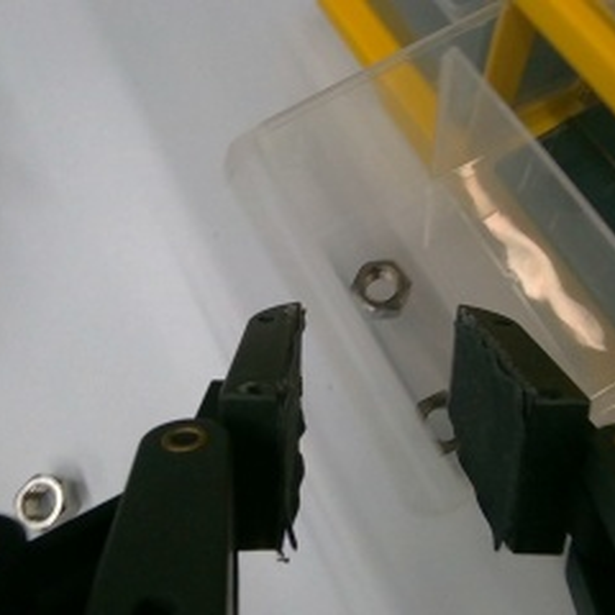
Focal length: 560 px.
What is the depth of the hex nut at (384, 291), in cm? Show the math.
True span ≈ 2.1 cm
Endpoints: (361, 268), (401, 308)
Apparent span = √((401 − 361)² + (308 − 268)²) = 57 px
Depth = focal length × true span ÷ apparent span = 560 × 2.1 ÷ 57 = 20.6 cm
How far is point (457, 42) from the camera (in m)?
0.178
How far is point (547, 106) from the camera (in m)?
0.246
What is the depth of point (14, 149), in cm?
30.2
